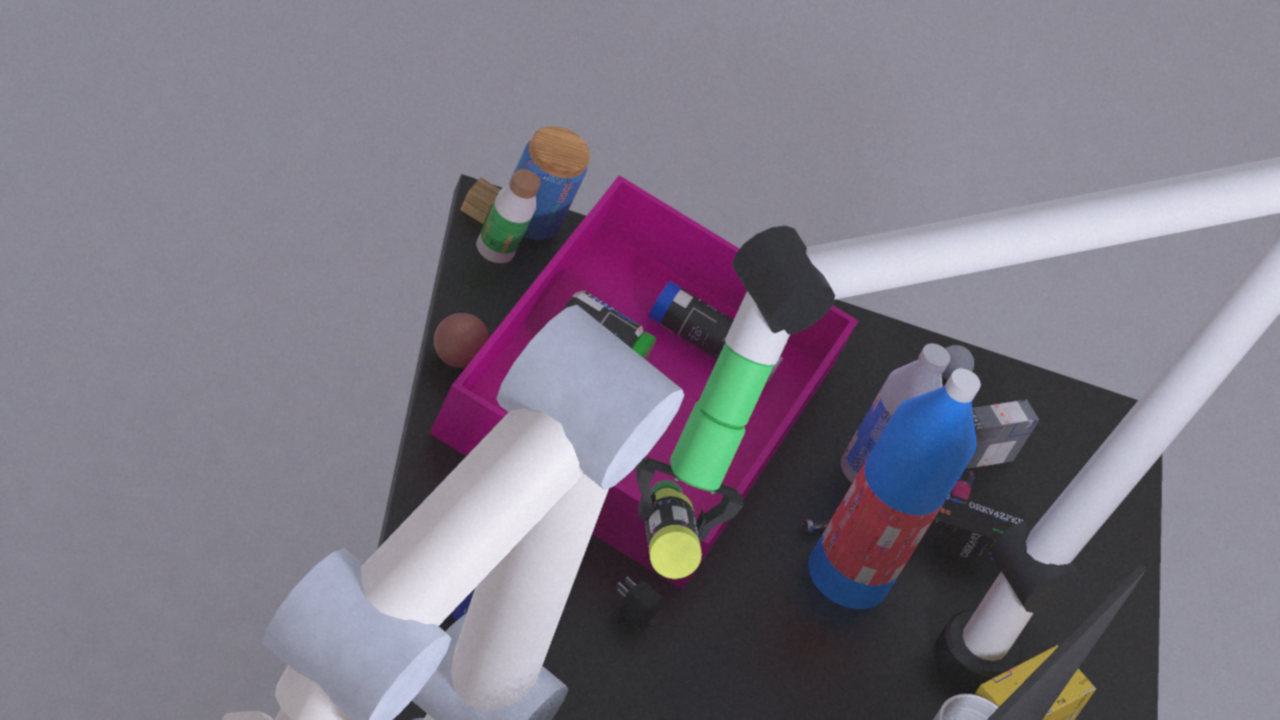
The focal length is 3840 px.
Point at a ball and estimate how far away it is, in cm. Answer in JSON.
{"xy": [460, 339], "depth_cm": 390.6}
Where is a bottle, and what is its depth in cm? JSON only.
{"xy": [673, 532], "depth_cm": 332.9}
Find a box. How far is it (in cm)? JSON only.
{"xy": [1001, 431], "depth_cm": 406.9}
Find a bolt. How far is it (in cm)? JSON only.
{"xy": [812, 526], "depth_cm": 394.9}
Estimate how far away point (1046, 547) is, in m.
3.763
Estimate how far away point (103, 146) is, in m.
5.178
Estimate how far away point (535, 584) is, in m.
3.213
